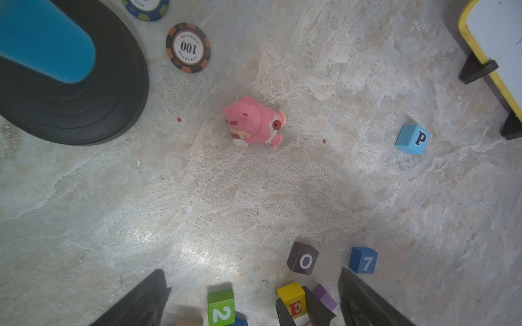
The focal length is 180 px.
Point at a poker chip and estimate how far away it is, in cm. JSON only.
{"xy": [187, 48], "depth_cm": 16.8}
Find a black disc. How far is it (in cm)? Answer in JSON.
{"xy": [84, 106], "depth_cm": 14.3}
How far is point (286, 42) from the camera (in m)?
0.19
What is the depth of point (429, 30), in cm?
23.5
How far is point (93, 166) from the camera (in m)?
0.16
